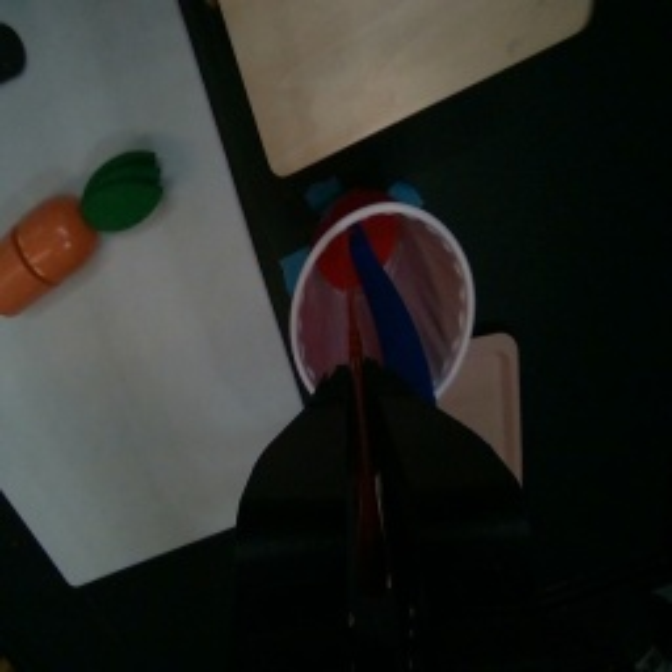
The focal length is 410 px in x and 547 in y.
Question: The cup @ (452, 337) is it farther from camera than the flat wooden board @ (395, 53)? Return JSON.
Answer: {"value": true}

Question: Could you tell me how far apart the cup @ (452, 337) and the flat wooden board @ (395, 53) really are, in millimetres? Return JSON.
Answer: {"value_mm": 117}

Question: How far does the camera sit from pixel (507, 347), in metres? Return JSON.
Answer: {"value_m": 0.355}

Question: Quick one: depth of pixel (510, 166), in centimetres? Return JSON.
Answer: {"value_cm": 30.8}

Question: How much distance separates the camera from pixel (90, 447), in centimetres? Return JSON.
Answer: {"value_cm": 35.4}

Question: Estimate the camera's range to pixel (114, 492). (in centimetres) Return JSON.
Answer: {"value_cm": 37.3}

